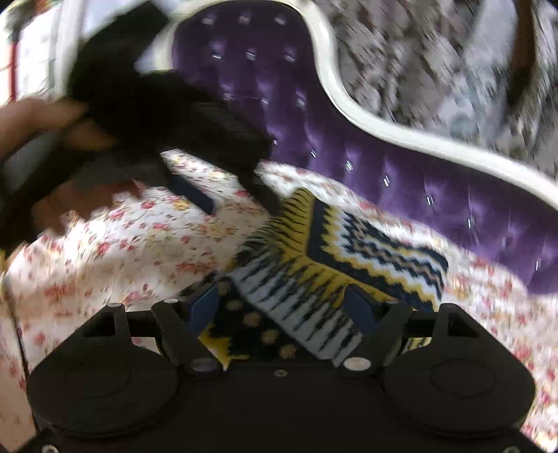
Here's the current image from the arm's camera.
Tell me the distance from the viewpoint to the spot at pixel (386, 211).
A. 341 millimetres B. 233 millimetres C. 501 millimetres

C

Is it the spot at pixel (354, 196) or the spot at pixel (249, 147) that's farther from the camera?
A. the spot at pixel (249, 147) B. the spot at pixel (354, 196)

B

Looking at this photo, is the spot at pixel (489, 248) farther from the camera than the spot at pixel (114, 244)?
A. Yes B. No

A

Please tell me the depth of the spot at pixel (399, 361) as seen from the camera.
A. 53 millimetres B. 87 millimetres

A

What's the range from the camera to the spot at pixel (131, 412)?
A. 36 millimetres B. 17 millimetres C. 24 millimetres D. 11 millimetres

A

